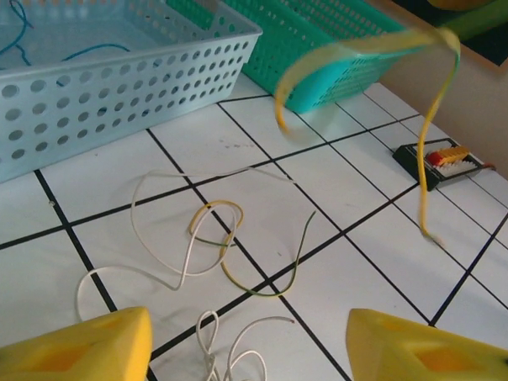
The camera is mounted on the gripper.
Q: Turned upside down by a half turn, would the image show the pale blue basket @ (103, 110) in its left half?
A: no
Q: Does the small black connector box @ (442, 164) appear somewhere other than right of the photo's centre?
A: no
